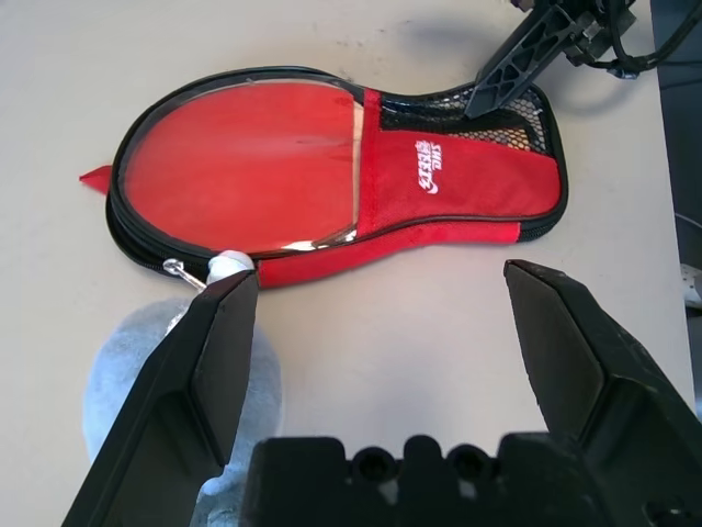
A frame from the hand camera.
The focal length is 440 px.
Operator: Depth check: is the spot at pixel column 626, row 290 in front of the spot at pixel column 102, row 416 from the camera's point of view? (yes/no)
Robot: No
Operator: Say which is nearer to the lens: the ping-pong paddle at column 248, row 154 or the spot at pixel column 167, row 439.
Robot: The spot at pixel column 167, row 439
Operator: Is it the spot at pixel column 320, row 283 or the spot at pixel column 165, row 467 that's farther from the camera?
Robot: The spot at pixel column 320, row 283
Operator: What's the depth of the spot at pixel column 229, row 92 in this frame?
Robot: 30.3 centimetres
